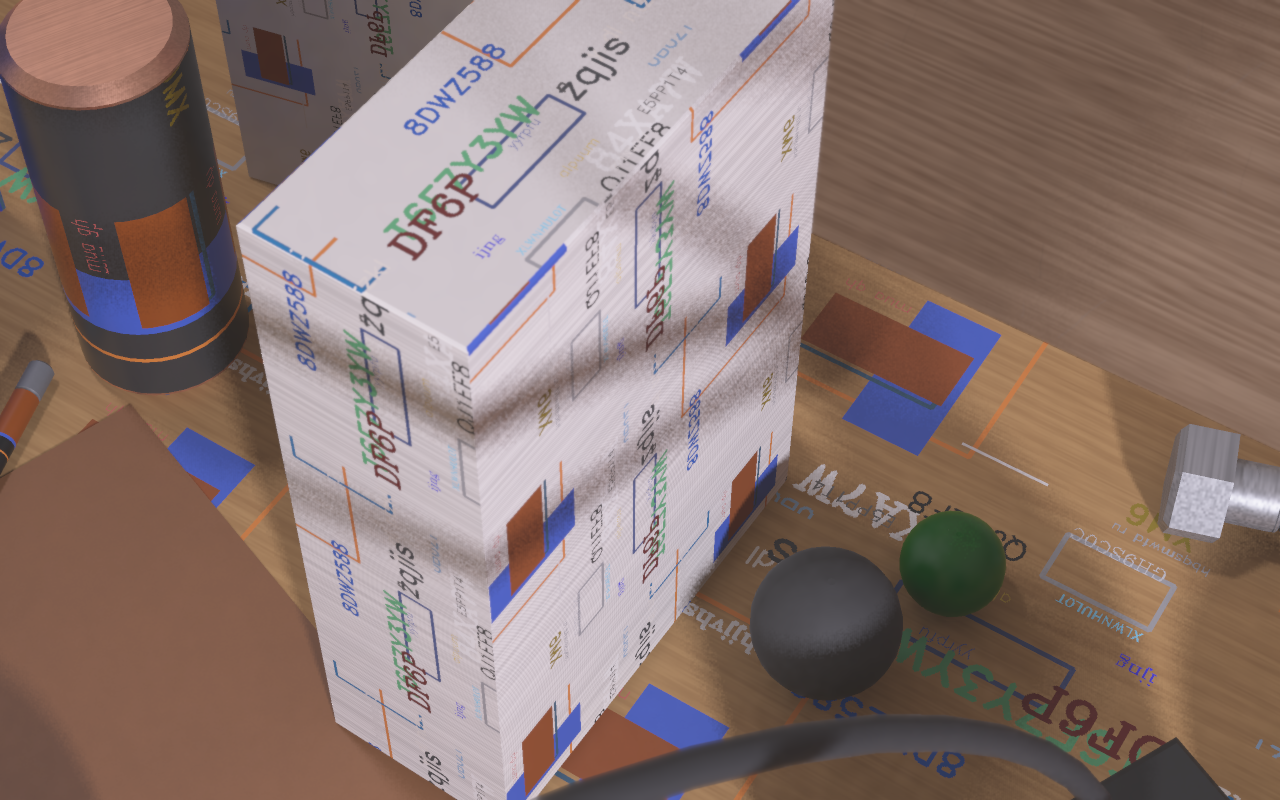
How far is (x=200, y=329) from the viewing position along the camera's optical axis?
69.5 cm

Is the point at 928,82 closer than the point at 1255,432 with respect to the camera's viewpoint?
No

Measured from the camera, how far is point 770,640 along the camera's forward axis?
0.628 metres

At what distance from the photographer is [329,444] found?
52.4cm

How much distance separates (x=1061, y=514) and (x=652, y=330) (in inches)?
7.94

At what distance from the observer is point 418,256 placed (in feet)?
1.550

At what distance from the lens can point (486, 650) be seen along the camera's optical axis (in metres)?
0.551

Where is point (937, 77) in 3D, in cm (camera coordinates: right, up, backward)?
(23.6, 25.6, -182.2)

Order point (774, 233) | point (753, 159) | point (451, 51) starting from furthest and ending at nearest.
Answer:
1. point (774, 233)
2. point (753, 159)
3. point (451, 51)

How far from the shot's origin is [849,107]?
1.801 meters

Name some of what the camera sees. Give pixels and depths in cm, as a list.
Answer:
- can (127,186): 63.7 cm

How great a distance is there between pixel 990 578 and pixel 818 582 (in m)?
0.056

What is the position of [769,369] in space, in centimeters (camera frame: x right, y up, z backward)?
(3.6, 0.8, -63.1)

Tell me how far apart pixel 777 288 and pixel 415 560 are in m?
0.129

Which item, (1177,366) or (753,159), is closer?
(753,159)

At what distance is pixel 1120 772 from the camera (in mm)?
550

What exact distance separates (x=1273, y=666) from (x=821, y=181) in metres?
1.122

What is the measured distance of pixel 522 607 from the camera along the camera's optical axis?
552 mm
